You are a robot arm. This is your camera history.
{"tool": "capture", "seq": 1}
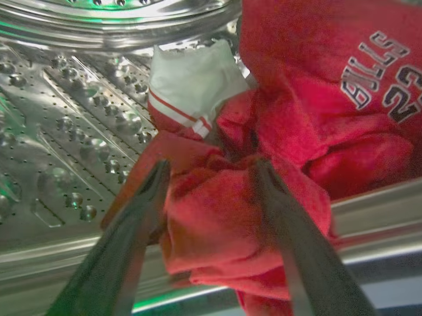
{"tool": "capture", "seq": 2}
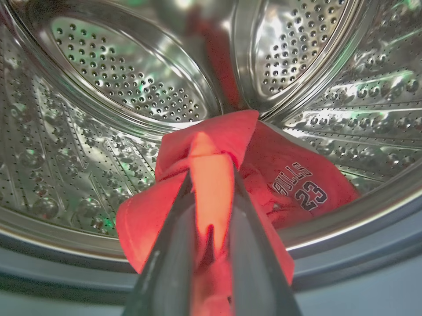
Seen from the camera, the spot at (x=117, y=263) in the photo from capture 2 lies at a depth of 18 centimeters.
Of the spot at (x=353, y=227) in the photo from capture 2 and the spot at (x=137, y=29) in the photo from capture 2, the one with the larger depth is the spot at (x=137, y=29) in the photo from capture 2.
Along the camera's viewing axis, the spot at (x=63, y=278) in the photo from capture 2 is 15 centimeters out.
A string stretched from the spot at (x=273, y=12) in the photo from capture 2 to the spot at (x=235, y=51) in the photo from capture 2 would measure 10 centimeters.
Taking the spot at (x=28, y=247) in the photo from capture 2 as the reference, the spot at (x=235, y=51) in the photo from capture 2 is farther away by 28 centimeters.
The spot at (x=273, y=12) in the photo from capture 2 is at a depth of 38 centimeters.
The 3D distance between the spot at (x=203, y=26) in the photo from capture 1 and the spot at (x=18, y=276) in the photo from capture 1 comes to 33 centimeters.
